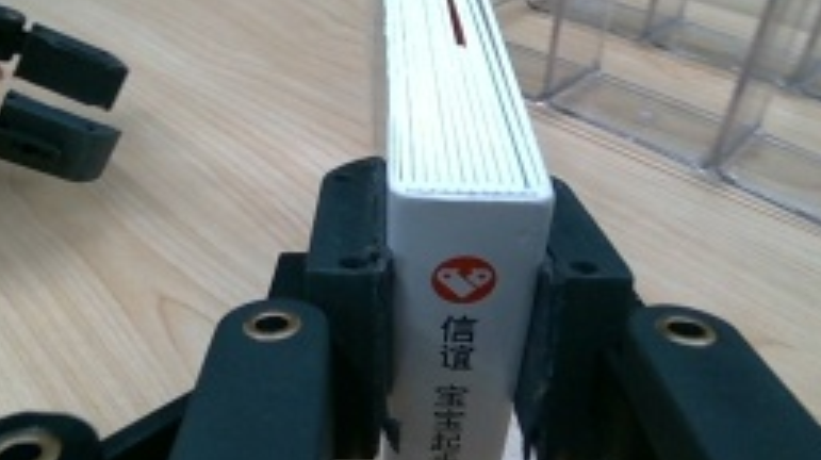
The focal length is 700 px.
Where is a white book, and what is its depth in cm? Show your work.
Position in the image: (471, 186)
Opposite edges: (389, 213), (552, 209)
Apparent size = √((552 - 389)² + (213 - 209)²) = 163 px
True size ≈ 1.7 cm
Distance from the camera = focal length × true size / apparent size = 700 × 1.7 / 163 = 7.3 cm
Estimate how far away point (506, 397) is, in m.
0.087
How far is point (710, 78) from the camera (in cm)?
35.3
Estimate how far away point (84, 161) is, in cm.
24.8
